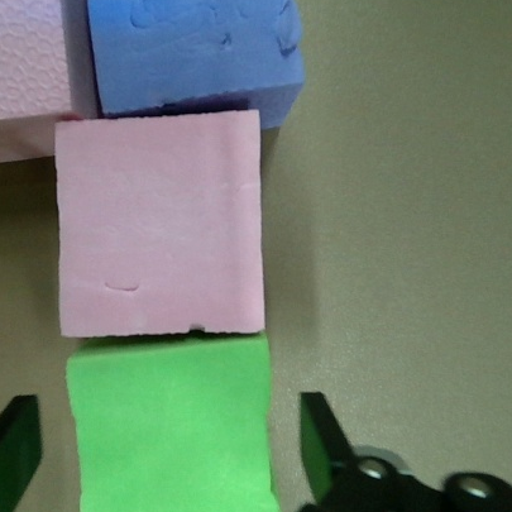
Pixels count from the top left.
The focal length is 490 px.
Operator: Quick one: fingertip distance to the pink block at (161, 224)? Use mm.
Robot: Roughly 65 mm
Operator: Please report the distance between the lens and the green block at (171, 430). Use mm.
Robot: Roughly 139 mm
